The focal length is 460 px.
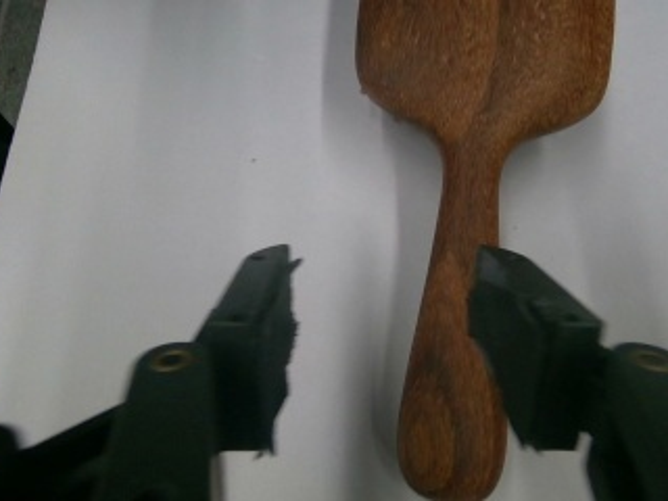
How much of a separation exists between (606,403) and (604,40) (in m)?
0.120

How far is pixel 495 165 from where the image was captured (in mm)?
134

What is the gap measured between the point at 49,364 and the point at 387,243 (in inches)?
4.88

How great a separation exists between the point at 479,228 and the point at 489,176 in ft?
0.054

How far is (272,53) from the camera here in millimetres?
189

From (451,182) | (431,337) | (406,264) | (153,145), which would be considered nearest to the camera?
(431,337)

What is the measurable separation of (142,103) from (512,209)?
15.1 cm

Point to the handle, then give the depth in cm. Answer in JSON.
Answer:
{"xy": [462, 314], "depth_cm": 10.6}

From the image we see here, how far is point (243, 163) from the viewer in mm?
174

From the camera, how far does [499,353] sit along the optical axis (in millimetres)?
84

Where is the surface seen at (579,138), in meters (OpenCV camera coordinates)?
(0.092, -0.042, 0.167)

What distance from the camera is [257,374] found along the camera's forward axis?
71 millimetres

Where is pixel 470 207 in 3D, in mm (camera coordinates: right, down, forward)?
(40, -12, 131)

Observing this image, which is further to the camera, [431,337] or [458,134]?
[458,134]

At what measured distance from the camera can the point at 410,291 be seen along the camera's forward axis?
155 mm

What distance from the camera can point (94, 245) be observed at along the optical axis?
169mm

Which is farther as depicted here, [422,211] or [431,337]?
[422,211]

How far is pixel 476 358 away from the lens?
0.329 ft
